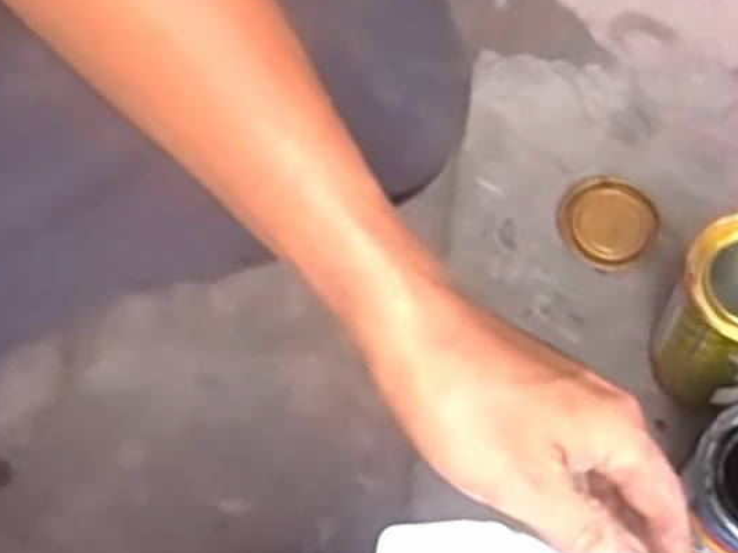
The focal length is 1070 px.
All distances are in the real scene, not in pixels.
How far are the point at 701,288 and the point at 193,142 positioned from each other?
282 millimetres

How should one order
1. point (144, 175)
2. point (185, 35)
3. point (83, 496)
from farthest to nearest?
1. point (83, 496)
2. point (144, 175)
3. point (185, 35)

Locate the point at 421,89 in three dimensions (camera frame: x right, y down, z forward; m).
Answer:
(0.022, -0.078, 0.446)

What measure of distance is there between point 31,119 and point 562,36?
0.439m

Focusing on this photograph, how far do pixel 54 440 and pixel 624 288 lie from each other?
356 mm

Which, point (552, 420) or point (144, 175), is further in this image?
point (144, 175)

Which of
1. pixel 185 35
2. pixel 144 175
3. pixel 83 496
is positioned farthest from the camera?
pixel 83 496

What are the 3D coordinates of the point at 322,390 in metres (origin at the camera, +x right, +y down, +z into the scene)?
(-0.027, 0.069, 0.667)

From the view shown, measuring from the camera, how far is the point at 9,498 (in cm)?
66.8

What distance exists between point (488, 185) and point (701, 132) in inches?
5.97

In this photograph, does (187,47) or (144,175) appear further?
(144,175)

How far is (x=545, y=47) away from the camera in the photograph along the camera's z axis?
76.1cm

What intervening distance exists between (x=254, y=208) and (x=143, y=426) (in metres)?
0.325

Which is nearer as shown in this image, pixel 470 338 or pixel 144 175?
pixel 470 338

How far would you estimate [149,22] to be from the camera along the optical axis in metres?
0.366

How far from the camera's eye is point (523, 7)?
30.51 inches

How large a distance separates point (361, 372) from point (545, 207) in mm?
161

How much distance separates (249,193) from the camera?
1.250ft

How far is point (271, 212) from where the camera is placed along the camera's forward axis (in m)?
0.379

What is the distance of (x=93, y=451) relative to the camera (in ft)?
2.199

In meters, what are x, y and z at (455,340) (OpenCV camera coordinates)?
(0.031, 0.022, 0.377)

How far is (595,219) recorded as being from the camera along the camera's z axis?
68.2cm

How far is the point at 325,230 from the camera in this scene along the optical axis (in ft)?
1.230
